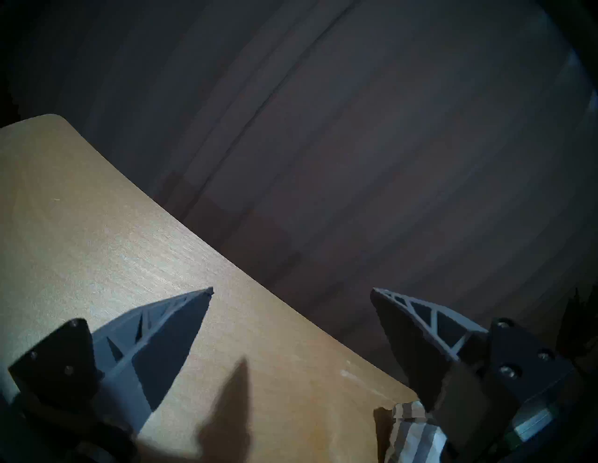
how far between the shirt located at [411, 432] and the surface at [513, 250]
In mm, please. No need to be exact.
Around 889 millimetres.
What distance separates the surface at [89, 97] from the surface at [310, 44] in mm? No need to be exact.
Around 847 millimetres.
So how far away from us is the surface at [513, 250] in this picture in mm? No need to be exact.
Around 739 millimetres.
